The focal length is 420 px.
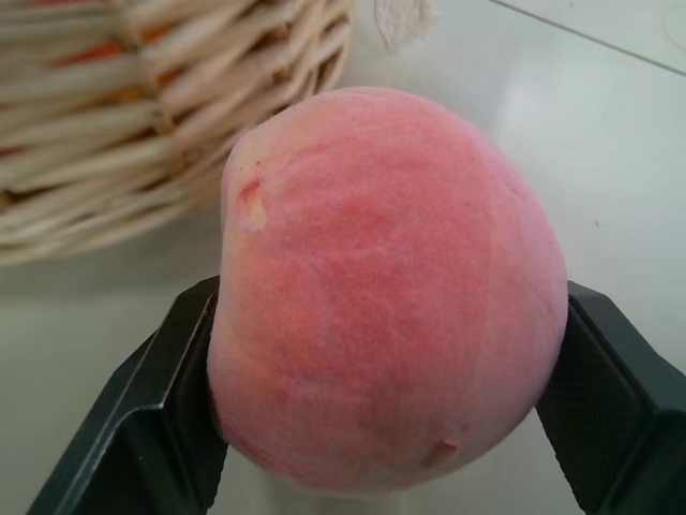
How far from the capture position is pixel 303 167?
0.206 feet

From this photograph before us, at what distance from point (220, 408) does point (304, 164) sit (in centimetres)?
3.8

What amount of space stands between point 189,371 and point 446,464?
3.9 centimetres

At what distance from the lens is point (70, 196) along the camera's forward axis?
90 millimetres

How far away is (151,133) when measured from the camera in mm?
87

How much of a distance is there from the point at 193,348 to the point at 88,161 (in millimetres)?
47

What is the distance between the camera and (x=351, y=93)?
0.07m

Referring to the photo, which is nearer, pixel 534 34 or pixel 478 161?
pixel 478 161

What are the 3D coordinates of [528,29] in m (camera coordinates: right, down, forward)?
(0.082, -0.098, 0.181)

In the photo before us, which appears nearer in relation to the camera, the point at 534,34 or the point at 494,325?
the point at 494,325

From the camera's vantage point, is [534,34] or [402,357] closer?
[402,357]

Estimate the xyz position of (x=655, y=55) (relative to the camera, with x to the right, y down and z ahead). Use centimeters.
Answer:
(13.4, -8.5, 17.8)

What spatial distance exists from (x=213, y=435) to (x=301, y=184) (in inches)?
1.67

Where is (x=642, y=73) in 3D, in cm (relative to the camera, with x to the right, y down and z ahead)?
(12.4, -7.5, 17.2)

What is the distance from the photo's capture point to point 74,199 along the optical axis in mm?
90

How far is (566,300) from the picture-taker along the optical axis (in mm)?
68

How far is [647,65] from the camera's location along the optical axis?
0.574 ft

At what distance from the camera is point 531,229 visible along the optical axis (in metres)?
0.06

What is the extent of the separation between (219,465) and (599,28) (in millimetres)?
223

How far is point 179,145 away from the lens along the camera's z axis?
8.9 centimetres
